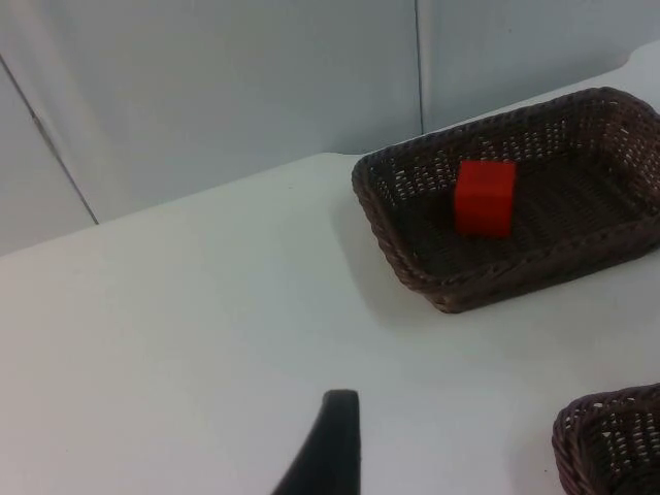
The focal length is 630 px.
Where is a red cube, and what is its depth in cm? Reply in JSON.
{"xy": [485, 197], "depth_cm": 55.4}
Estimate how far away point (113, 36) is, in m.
0.58
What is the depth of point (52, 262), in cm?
68.1
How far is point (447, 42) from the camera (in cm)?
69.9
